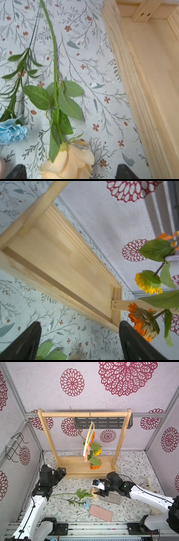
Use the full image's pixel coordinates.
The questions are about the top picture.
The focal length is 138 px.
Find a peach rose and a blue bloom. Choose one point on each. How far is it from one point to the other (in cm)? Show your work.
Peach rose: pixel (68, 172), depth ≈ 17.7 cm
Blue bloom: pixel (0, 130), depth ≈ 18.2 cm
Difference across the image ≈ 10.2 cm
Depth difference = 18.2 - 17.7 = 0.5 cm
Total distance = sqrt(difference across the image^2 + depth difference^2) = sqrt(10.2^2 + 0.5^2) = 10.2 cm
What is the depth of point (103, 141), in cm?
25.9
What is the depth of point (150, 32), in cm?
40.0
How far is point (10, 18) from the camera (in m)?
0.33
